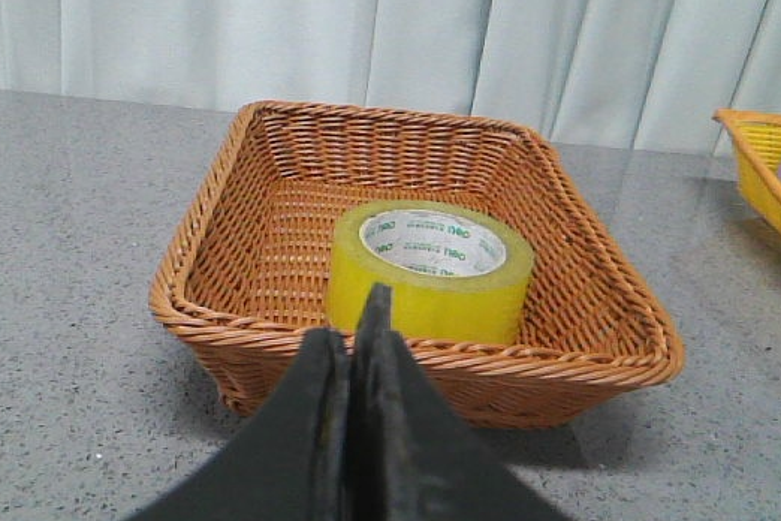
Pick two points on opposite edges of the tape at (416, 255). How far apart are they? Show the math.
Real size: about 10.2 cm
Edge pixels: (331, 260), (528, 280)
Size in pixels = sqrt((528 - 331)^2 + (280 - 260)^2) = 198 px
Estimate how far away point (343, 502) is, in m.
0.09
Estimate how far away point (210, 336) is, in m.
0.30
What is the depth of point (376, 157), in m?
0.61
